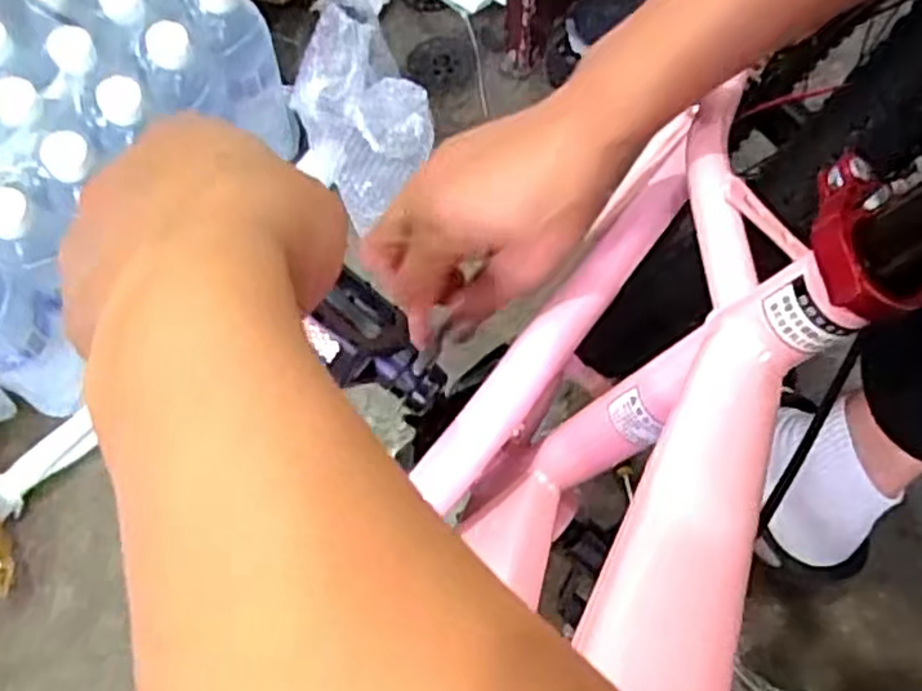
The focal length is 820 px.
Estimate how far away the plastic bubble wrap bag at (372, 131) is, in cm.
80.5
